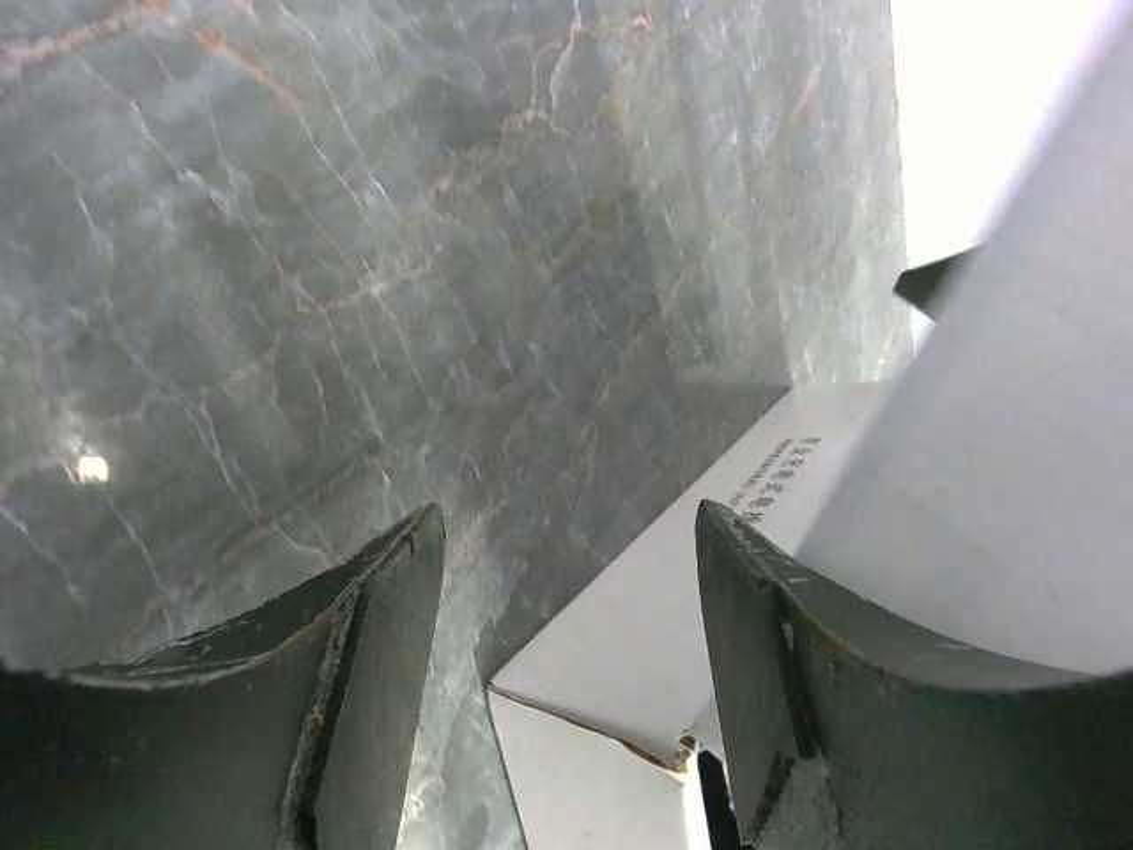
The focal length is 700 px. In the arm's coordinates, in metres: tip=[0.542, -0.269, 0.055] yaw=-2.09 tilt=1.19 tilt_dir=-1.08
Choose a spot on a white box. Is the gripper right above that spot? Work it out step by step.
White box: pixel (599, 700)
Where the gripper would land: (440, 504)
Gap right in the picture ≈ 0.027 m
Gap up in the picture ≈ -0.049 m
Picture right, in the arm's axes = (cos(yaw), sin(yaw)) = (cos(-2.09), sin(-2.09)) = (-0.496, -0.868)
Picture up, in the arm's axes = (-sin(yaw), cos(yaw)) = (0.868, -0.496)
Move = gap right · picture right + gap up · picture up = 0.027 · (-0.496, -0.868) + (-0.049) · (0.868, -0.496) = (-0.056, 0.001) m
New position = tip + move = (0.542, -0.269) + (-0.056, 0.001) = (0.486, -0.268) m
Distance to move = √((-0.056)² + 0.001²) = 0.056 m
Lined up (within 0.02 m)? 0.056 ≥ 0.02, so no
